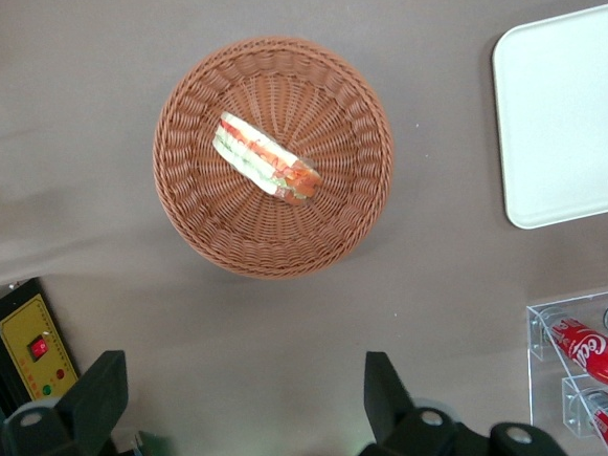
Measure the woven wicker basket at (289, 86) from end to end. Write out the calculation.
Actual size ≈ 28.8 cm
Edges: (273, 38), (273, 278)
Apparent size = 278 − 38 = 240 px
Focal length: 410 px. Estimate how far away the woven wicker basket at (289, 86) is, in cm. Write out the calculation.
Distance = focal length × actual size ÷ apparent size = 410 × 28.8 ÷ 240 = 49.2 cm
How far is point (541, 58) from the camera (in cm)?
51.3
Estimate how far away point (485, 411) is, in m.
0.65
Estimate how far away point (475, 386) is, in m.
0.64
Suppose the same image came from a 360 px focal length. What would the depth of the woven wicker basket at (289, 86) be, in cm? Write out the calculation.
Distance = focal length × actual size ÷ apparent size = 360 × 28.8 ÷ 240 = 43.2 cm
